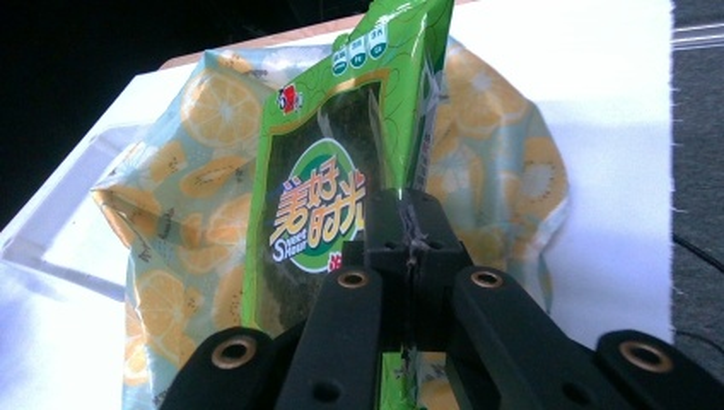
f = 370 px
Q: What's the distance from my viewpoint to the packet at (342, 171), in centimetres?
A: 13.4cm
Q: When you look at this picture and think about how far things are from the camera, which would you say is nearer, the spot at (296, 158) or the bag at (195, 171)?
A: the spot at (296, 158)
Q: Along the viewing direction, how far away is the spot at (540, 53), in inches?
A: 11.4in
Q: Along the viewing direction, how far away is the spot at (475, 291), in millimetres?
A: 69mm
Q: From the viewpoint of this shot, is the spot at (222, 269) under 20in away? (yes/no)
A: yes
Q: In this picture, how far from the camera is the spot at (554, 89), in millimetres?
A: 265mm
